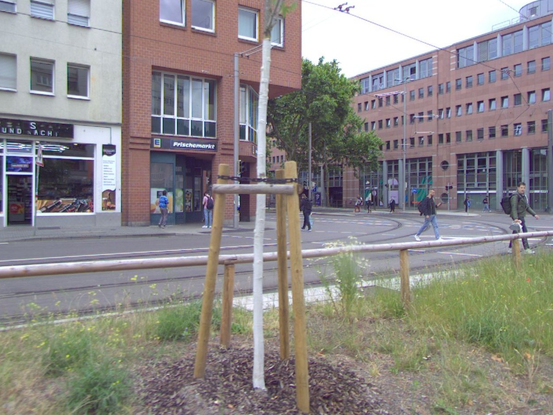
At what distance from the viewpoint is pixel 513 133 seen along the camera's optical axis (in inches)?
2037

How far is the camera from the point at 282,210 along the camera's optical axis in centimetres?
283

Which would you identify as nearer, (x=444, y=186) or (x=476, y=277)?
(x=476, y=277)

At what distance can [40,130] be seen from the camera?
1718 centimetres

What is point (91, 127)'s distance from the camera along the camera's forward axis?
1848 cm

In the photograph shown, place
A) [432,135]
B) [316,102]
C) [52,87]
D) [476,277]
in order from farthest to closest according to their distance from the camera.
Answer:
1. [432,135]
2. [316,102]
3. [52,87]
4. [476,277]

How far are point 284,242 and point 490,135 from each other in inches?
2252

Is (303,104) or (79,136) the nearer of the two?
(79,136)

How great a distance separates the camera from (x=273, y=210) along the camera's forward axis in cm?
336

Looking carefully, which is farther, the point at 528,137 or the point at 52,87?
the point at 528,137

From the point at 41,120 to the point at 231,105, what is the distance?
8728 millimetres

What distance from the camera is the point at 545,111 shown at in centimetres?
4736

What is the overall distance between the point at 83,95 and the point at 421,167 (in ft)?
170

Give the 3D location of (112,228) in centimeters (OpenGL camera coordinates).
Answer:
(-640, -82, -1663)

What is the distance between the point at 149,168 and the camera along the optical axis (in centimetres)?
2423

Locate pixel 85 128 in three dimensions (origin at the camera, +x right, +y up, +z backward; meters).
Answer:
(-8.31, 3.29, -18.34)

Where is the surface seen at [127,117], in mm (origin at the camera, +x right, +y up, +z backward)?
(-6758, 3942, -19338)

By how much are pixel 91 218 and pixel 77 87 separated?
730cm

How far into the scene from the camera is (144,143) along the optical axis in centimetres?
2000

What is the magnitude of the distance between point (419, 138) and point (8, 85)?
182 ft

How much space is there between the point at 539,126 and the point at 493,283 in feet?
182

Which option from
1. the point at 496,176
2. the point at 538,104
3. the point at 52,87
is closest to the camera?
the point at 52,87

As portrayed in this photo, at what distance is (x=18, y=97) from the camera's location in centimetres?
1668
